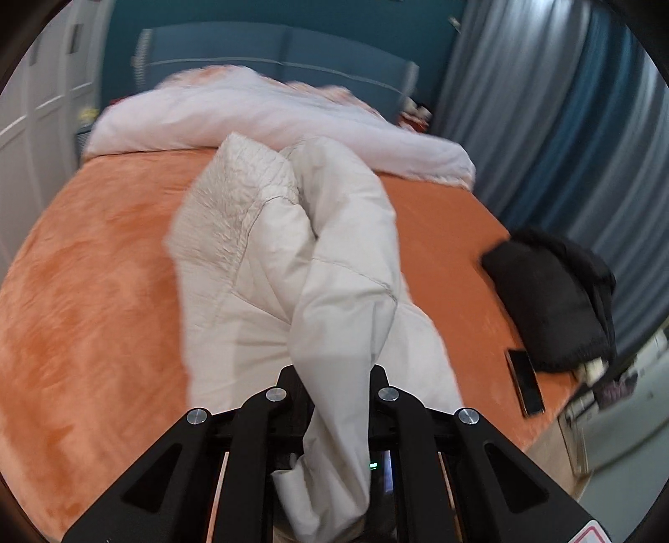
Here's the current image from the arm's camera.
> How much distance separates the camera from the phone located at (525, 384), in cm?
Somewhere near 39.0 centimeters.
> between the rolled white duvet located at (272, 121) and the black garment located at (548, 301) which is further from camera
It's the rolled white duvet.
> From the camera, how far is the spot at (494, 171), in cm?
Approximately 133.9 centimeters.
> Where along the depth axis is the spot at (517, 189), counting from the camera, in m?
That's 1.199 meters.
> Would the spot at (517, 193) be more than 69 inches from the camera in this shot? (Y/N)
N
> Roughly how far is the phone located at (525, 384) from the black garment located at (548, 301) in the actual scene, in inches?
Looks like 7.9 inches.
